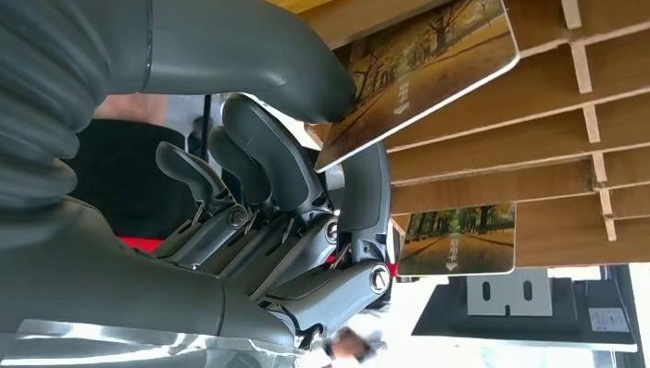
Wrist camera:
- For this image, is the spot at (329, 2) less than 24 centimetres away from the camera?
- Yes.
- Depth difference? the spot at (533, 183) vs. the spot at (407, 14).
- 7.6 centimetres.
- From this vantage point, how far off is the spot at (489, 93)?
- 17.2 centimetres.
